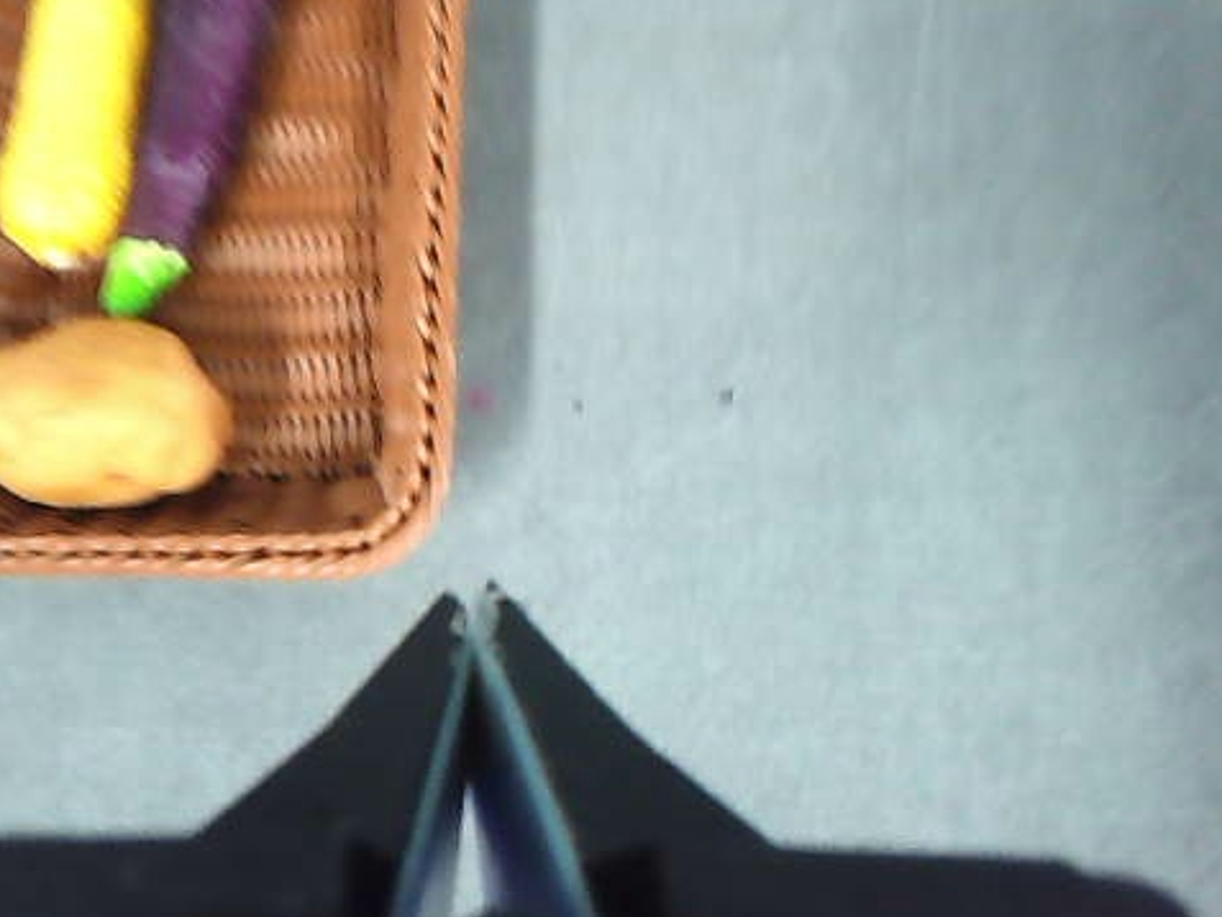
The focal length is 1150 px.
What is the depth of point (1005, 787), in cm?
38.0
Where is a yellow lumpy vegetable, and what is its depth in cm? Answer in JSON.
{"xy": [78, 80], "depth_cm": 39.9}
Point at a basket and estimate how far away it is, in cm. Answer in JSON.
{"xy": [390, 170], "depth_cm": 41.6}
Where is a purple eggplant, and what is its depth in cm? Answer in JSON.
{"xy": [201, 70], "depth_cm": 39.8}
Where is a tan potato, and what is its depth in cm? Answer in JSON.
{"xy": [88, 416], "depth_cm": 35.6}
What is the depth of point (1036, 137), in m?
0.409
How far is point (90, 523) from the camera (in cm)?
37.0
